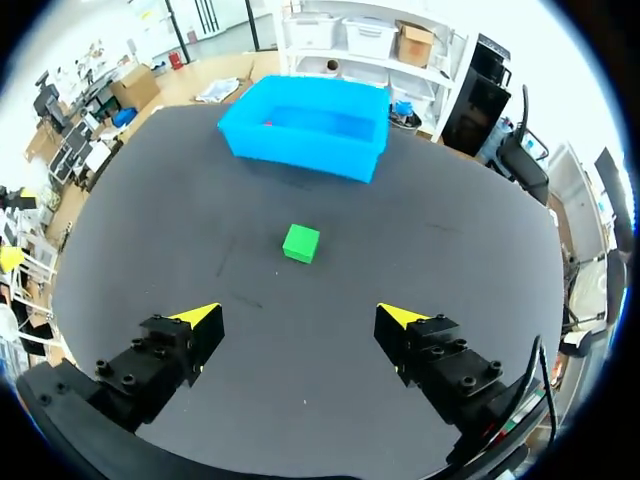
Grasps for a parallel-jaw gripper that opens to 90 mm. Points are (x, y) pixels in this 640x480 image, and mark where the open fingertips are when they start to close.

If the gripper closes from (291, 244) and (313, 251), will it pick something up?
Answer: No

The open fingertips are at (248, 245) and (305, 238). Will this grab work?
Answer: No

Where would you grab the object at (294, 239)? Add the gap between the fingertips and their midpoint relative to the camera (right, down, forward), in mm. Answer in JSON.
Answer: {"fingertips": [[280, 240], [325, 254]], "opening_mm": 53, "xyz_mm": [-6, 15, 235]}

